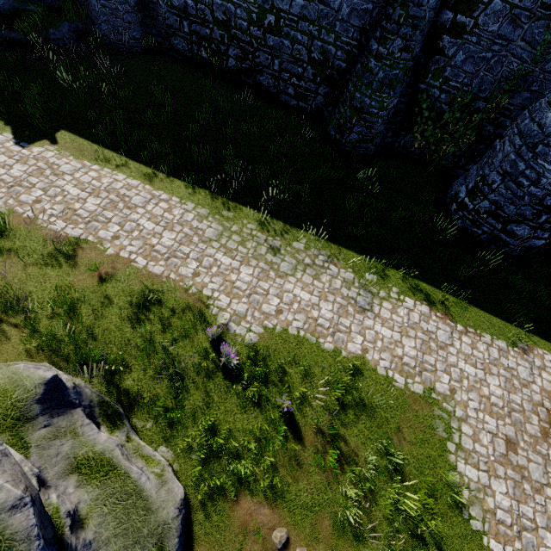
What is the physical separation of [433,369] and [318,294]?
4.04 metres

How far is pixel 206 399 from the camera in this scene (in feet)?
21.9

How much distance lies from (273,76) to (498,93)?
10.1 m

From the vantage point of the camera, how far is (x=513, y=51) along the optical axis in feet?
34.1

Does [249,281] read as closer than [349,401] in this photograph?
No

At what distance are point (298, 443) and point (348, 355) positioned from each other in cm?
271

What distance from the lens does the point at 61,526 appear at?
3.88 metres

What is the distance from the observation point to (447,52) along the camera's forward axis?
11.1 m

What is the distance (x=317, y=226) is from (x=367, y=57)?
7602 millimetres

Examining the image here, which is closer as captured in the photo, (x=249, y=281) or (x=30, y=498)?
(x=30, y=498)

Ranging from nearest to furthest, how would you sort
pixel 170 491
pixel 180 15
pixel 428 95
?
pixel 170 491
pixel 428 95
pixel 180 15

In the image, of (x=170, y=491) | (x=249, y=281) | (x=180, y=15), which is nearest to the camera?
(x=170, y=491)

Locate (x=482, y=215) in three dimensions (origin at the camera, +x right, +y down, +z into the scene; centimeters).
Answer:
(873, -252, 1161)

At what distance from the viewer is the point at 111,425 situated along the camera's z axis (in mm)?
5789

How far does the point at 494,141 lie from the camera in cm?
1277

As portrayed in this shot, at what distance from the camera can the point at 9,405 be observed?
14.6 ft

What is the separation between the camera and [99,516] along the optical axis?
4.38 m

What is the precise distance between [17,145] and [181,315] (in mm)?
8888

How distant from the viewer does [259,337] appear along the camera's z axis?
775 cm

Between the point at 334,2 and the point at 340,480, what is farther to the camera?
the point at 334,2

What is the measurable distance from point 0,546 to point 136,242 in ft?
23.3

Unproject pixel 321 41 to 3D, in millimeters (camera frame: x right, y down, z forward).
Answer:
(2058, -10446, 12312)

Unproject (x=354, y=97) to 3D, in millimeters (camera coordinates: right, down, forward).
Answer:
(3454, -7794, 12078)
